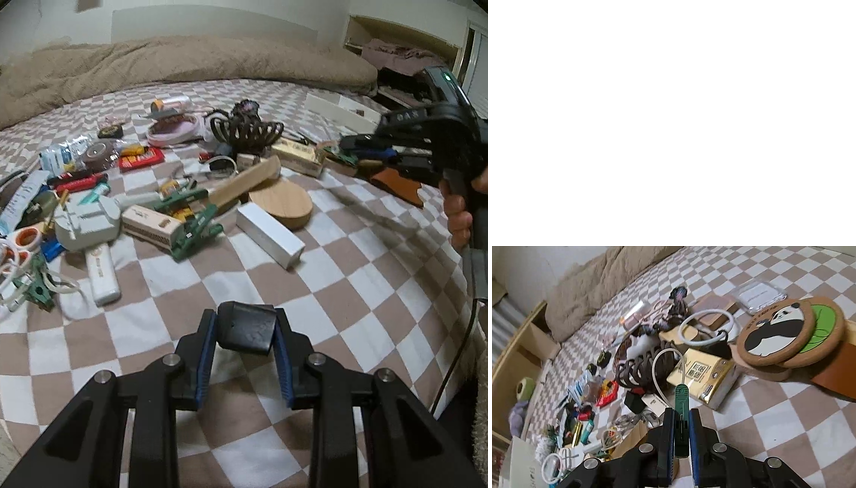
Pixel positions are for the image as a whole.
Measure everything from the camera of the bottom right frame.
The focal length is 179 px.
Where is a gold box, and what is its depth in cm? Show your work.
Location: (703, 378)
Edges: (692, 397), (716, 357)
Span in pixels = √((716 - 692)² + (397 - 357)²) = 47 px
Physical span ≈ 5.2 cm
Depth = focal length × physical span / span in pixels = 179 × 5.2 / 47 = 19.8 cm
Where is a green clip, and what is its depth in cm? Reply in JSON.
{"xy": [681, 409], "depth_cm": 12.1}
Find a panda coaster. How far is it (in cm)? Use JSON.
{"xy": [775, 334], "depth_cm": 15.6}
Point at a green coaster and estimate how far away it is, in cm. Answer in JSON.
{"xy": [824, 326], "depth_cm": 11.7}
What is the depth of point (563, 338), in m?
0.88
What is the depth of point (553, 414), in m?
0.49
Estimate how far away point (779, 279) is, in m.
0.24
